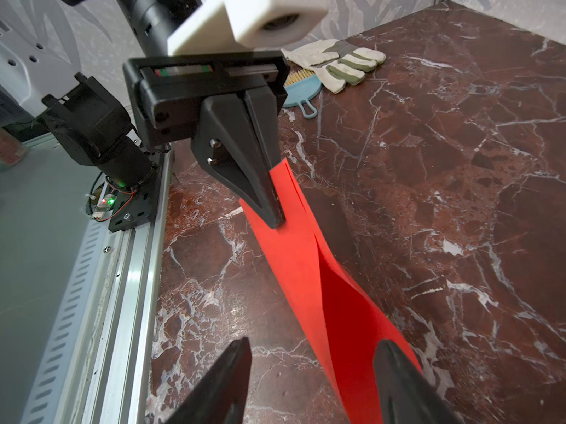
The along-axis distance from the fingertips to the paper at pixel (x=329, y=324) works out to 1.3 inches.
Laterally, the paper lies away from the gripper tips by 0.4 inches right.
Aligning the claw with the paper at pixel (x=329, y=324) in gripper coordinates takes 0.4 inches right and 1.0 inches down.
